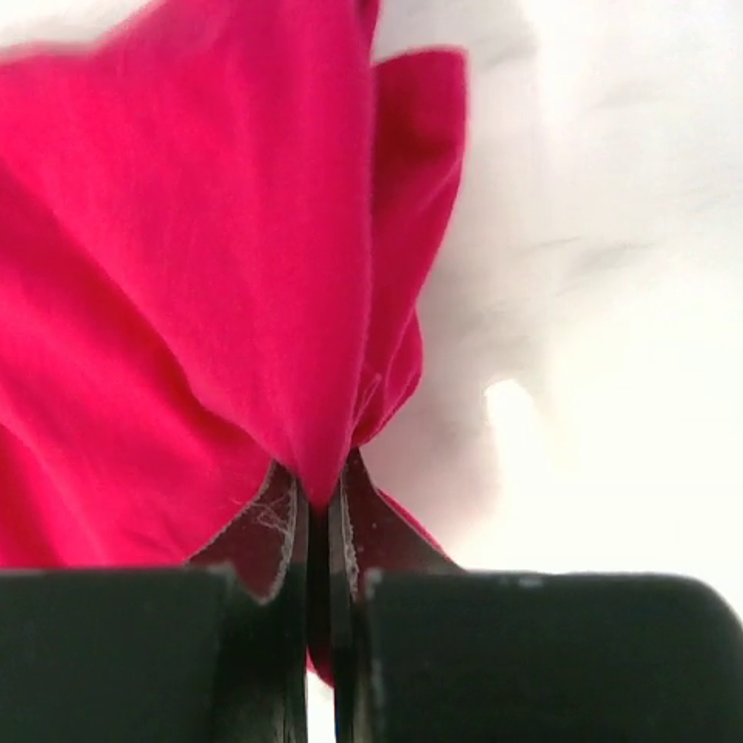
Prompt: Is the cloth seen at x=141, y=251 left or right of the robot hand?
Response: With respect to the fingers, the cloth seen at x=141, y=251 is located on the left.

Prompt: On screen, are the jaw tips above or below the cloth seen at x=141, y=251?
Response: In the photo, the jaw tips are below the cloth seen at x=141, y=251.

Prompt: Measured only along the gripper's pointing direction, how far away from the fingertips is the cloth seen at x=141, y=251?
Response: Projected onto the approach axis, the distance from the fingertips to the cloth seen at x=141, y=251 comes to 0.070 metres.

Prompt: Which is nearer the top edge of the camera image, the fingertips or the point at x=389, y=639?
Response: The fingertips are closer to the top edge than the point at x=389, y=639.

